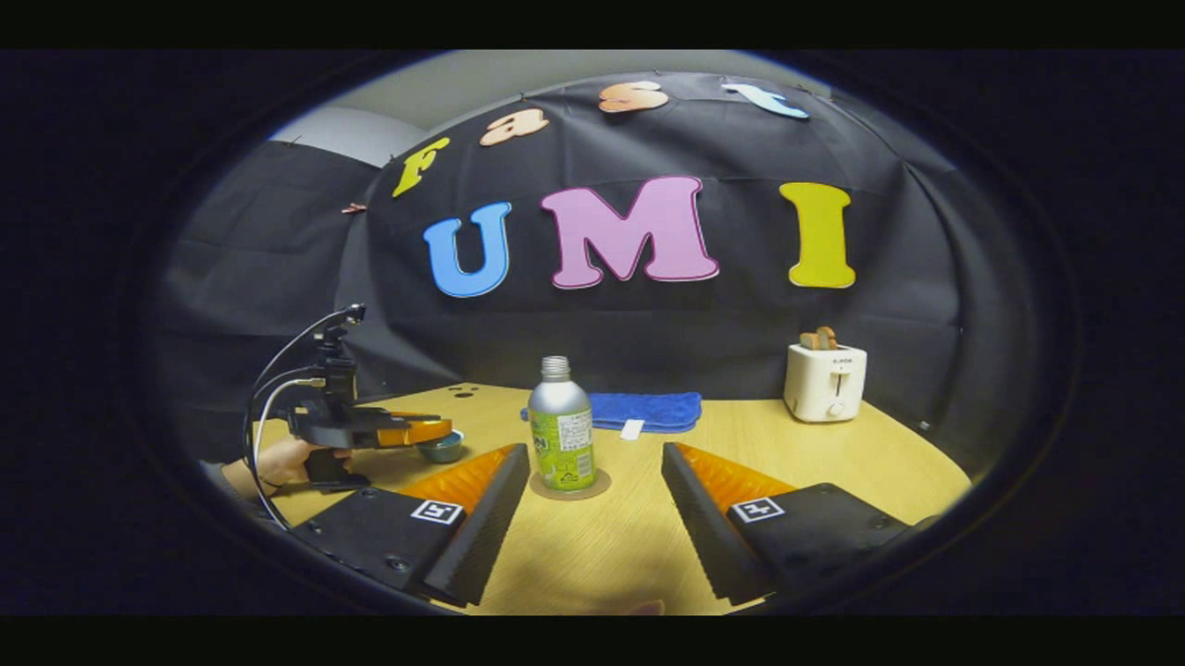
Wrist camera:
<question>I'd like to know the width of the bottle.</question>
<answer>Something like 6.3 centimetres.</answer>
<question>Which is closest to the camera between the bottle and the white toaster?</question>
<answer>Going with the bottle.</answer>
